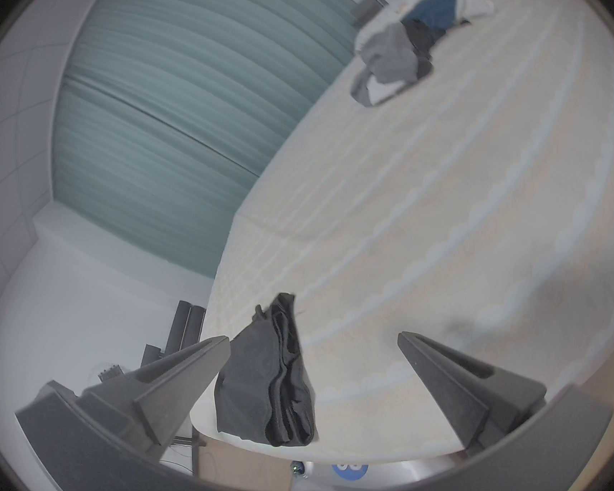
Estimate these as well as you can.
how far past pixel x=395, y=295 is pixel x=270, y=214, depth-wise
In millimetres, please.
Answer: Approximately 462mm.
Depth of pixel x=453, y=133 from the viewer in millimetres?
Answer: Approximately 176mm.
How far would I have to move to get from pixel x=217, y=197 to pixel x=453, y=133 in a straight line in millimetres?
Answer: Approximately 1870mm.
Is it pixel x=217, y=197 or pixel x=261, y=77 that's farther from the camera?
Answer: Pixel x=217, y=197.
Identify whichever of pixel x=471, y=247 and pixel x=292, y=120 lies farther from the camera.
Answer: Pixel x=292, y=120.
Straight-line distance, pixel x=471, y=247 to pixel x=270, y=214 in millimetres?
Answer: Approximately 583mm.
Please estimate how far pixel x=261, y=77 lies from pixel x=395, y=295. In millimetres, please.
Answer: Approximately 1659mm.
